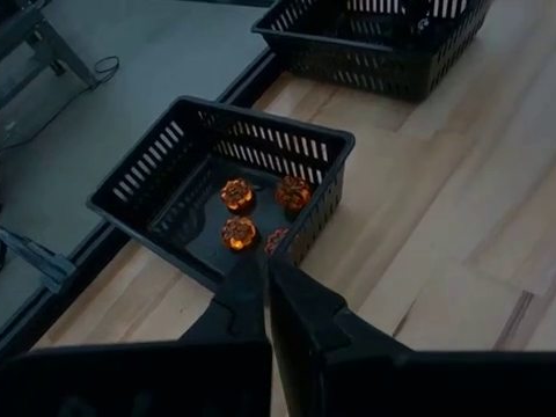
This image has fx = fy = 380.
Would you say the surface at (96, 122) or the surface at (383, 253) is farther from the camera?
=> The surface at (96, 122)
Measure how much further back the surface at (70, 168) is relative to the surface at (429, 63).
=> 1.62 metres
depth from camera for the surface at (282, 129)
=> 0.23 metres
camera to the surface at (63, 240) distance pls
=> 1.56 metres
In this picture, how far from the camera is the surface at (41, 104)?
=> 2.42 metres
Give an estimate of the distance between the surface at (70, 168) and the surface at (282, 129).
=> 1.95 metres
